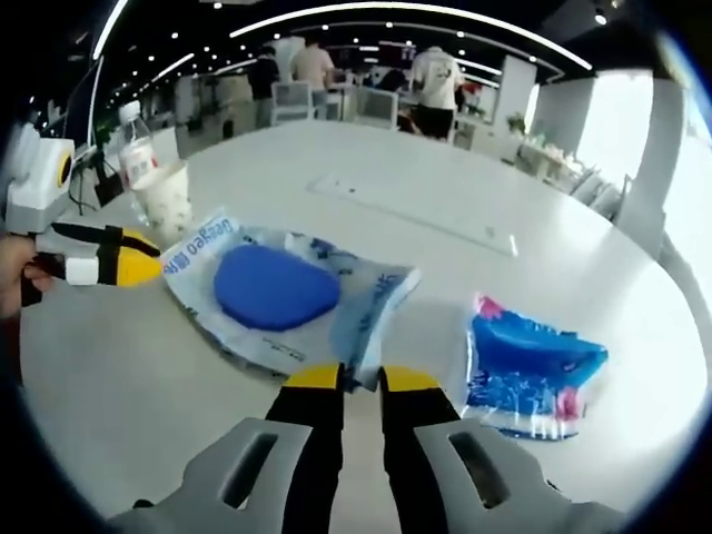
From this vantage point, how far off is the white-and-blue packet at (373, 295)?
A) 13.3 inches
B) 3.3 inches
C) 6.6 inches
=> C
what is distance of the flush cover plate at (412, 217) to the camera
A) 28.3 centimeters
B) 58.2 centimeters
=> A
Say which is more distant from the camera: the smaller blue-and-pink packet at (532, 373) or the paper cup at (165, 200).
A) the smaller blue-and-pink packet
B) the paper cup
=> B
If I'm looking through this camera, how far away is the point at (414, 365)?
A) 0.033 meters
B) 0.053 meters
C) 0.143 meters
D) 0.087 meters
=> C
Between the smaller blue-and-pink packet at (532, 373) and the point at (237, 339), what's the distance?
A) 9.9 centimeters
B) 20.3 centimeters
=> B
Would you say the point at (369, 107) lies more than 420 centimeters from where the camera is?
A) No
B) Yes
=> A
